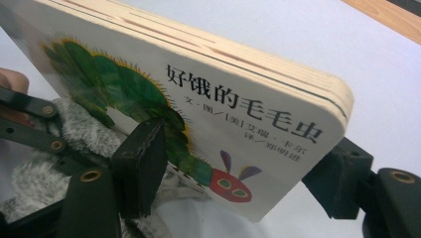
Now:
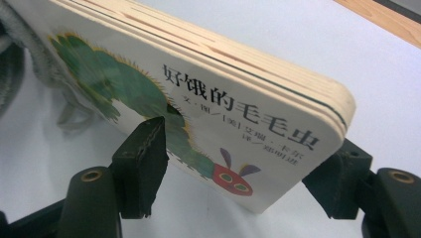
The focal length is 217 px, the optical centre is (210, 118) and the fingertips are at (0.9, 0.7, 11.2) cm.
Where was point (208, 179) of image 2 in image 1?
[204, 188]
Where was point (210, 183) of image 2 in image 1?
[206, 192]
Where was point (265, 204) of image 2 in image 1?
[264, 210]
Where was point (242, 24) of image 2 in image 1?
[242, 25]
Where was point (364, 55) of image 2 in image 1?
[369, 56]
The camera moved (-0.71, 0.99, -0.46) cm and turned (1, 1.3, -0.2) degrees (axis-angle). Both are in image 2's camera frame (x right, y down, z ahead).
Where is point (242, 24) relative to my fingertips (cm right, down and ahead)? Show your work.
In image 1: (242, 25)
Lens distortion: small
Corrected for the turn = (242, 25) rotated by (-1, -1.3, 0.2) degrees = (237, 30)
Disparity in y = 30 - 24 = 6 px, too small to triangulate
Depth ≈ 28.4 cm
Right of the camera ≈ 4.3 cm
Down from the camera ≈ -12.5 cm
From the fingertips = (right, down, depth) - fingertips = (4.3, -12.5, 28.4) - (0.9, 0.7, 11.2) = (3.4, -13.2, 17.2) cm
Between the fingers? no
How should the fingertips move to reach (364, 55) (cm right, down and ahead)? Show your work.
In image 1: (369, 56)
Lens distortion: small
Corrected for the turn = (369, 56) rotated by (-1, -1.3, 0.2) degrees = (361, 62)
Disparity in y = 62 - 55 = 7 px, too small to triangulate
Depth ≈ 24.7 cm
Right of the camera ≈ 17.9 cm
Down from the camera ≈ -7.4 cm
From the fingertips = (right, down, depth) - fingertips = (17.9, -7.4, 24.7) - (0.9, 0.7, 11.2) = (17.0, -8.1, 13.5) cm
Between the fingers? no
